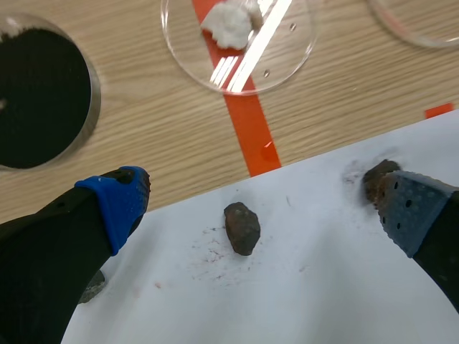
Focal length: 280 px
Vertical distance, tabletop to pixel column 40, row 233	10.4 centimeters
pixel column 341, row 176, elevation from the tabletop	0.0 centimeters
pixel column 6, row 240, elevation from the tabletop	11.2 centimeters
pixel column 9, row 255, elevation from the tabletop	11.1 centimeters
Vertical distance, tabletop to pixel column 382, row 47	0.0 centimeters
